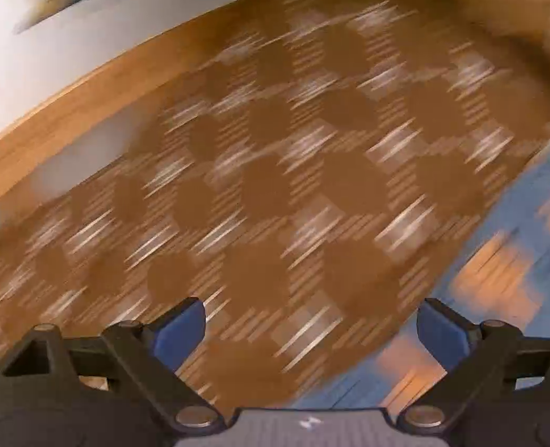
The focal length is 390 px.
### Report the depth value at the point at x=421, y=269.
A: 25.2 centimeters
B: 40.8 centimeters
A

### How far apart, point to point, are the point at x=416, y=68 and the point at x=358, y=436?
A: 15.4 centimeters
B: 32.7 centimeters
C: 69.4 centimeters
D: 7.3 centimeters
B

### The point at x=308, y=35 — depth?
A: 35.7 centimeters
B: 19.4 centimeters
C: 10.6 centimeters
D: 65.5 centimeters
A

### Distance of the point at x=118, y=135 from the lens?
A: 73.1 centimeters
B: 41.6 centimeters
B

### Give an estimate of the distance between the point at x=308, y=35 and the point at x=24, y=221.
A: 59.2 centimeters
B: 21.0 centimeters
C: 35.3 centimeters
C

### Along the viewing direction, how far away is the point at x=358, y=436?
A: 1.7 centimeters
B: 3.0 centimeters
C: 8.8 centimeters
D: 5.1 centimeters
D

### depth from camera for the point at x=24, y=221
A: 19.5 centimeters
B: 35.8 centimeters
B

